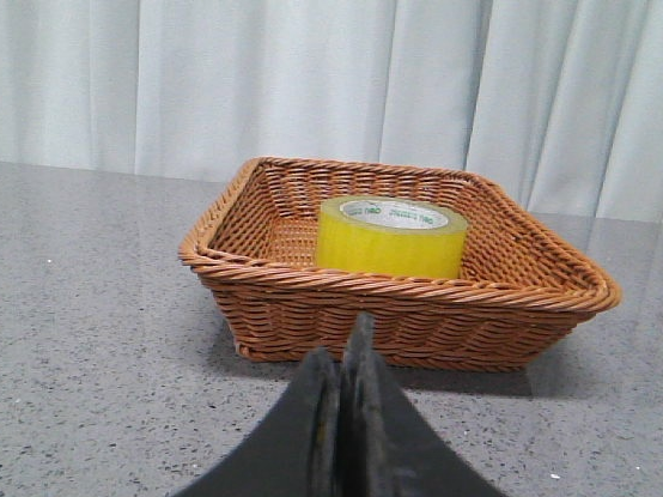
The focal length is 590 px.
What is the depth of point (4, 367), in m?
0.31
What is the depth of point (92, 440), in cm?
26.1
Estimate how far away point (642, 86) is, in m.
0.75
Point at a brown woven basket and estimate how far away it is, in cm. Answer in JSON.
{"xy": [263, 278], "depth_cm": 28.7}
